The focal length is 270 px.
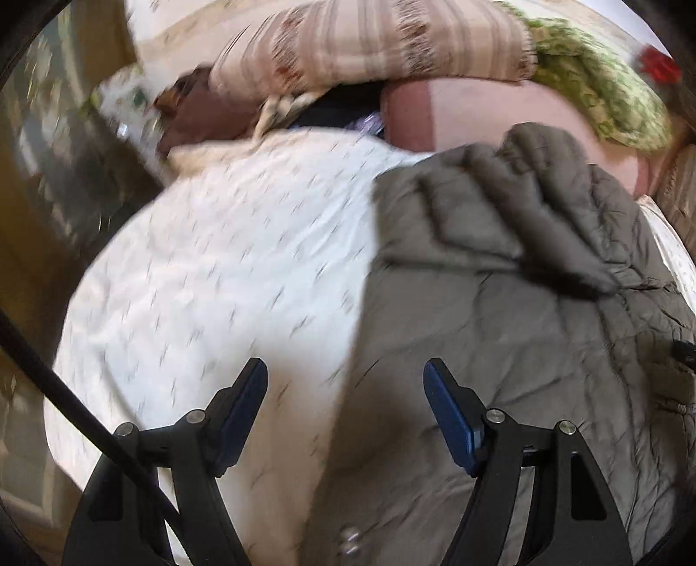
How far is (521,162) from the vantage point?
219 millimetres

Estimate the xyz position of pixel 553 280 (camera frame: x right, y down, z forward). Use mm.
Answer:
(215, -12, 218)

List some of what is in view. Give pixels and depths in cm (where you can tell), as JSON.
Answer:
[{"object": "white patterned bed sheet", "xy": [217, 261], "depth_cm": 32.7}, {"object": "grey quilted puffer jacket", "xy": [521, 304], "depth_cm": 20.6}, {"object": "black cable", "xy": [65, 391]}]

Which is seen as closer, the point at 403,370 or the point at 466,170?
the point at 403,370

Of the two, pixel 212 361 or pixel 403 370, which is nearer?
pixel 403 370

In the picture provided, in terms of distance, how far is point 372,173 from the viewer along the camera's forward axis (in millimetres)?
423

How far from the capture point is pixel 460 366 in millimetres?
180

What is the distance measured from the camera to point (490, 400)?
0.159 meters

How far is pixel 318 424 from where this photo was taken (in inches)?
7.33

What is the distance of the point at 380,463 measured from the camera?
14.1cm

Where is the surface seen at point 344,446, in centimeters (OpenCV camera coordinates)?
(-0.2, 10.0, 15.2)

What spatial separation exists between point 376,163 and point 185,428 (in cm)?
49.6

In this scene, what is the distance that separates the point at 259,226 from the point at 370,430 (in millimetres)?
314

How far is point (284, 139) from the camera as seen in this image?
520mm

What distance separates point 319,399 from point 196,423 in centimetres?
14.2

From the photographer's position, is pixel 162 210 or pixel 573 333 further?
pixel 162 210

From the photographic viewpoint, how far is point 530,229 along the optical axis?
19.3cm

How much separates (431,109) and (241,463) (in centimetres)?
63.4
